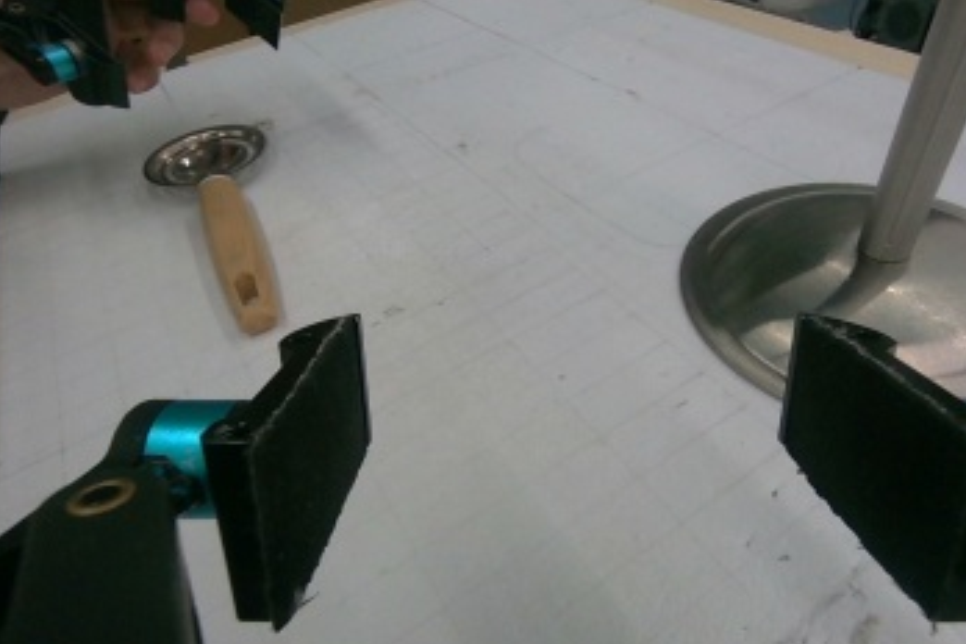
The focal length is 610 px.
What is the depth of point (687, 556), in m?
0.17
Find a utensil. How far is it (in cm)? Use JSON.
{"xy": [195, 162], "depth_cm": 37.6}
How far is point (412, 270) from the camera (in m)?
0.28
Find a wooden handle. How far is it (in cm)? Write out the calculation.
Position in the image: (242, 262)
Edge pixels: (216, 261), (263, 244)
Apparent span = sqrt((263 - 216)**2 + (261 - 244)**2) = 50 px
Real span ~ 2.2 cm
Distance from the camera = focal length * real span / apparent span = 610 * 2.2 / 50 = 26.8 cm
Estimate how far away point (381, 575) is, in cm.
17.9
